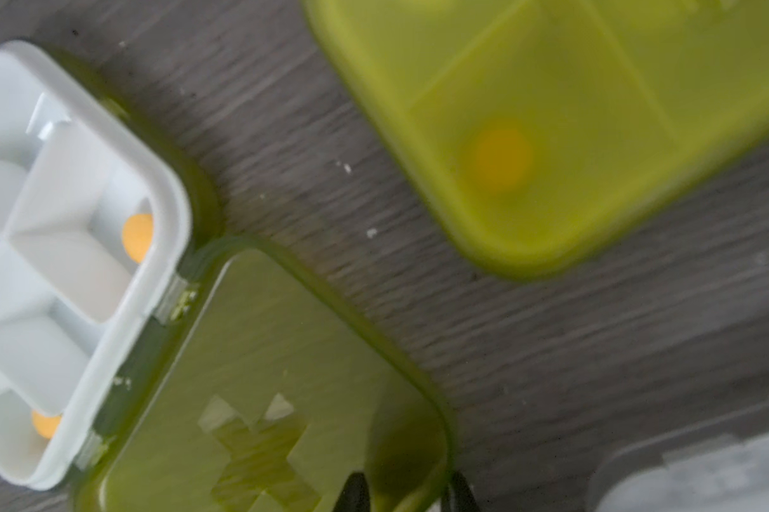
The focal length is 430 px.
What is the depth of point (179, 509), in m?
0.117
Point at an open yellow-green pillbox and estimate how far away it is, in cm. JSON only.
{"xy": [23, 275], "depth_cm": 10.4}
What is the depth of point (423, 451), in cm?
9.7
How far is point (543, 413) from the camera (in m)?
0.090
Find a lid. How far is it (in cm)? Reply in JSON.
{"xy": [261, 412], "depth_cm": 10.6}
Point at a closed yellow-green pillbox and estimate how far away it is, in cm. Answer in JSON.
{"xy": [619, 32], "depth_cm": 7.1}
